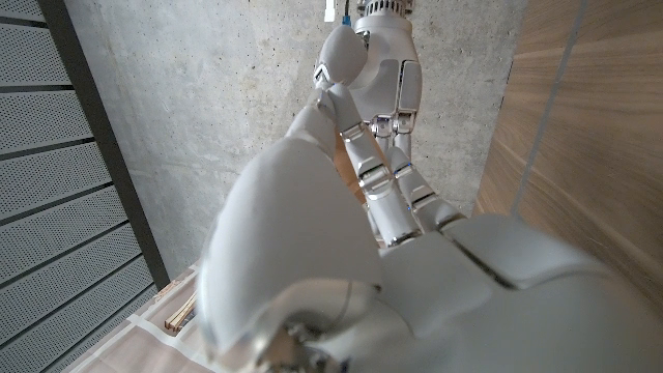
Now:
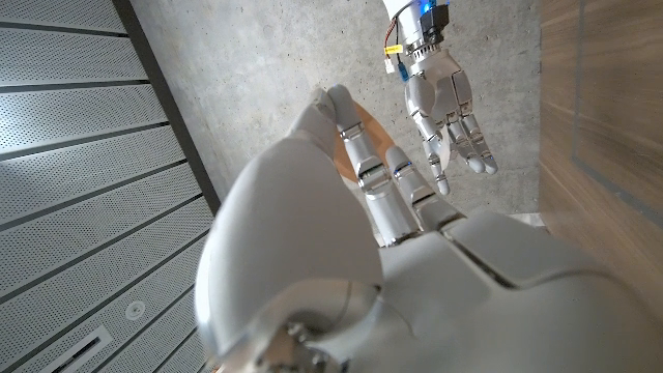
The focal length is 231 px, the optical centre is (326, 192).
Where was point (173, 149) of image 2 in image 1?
[50, 66]
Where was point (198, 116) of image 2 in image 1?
[98, 31]
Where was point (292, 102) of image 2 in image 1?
[231, 53]
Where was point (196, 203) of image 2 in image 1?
[81, 149]
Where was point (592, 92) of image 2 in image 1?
[553, 148]
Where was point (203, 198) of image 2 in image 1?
[95, 144]
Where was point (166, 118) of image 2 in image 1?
[42, 17]
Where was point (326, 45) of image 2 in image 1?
out of view
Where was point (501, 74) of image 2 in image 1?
[464, 97]
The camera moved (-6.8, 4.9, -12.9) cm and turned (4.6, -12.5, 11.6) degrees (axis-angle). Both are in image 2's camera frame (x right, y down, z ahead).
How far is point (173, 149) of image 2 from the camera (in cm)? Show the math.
Same point in image 1: (50, 66)
Lens distortion: small, but non-square pixels can throw off triangulation
Depth ≈ 126.5 cm
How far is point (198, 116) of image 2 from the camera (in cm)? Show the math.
Same point in image 1: (98, 31)
Lens distortion: small, but non-square pixels can throw off triangulation
Depth ≈ 125.0 cm
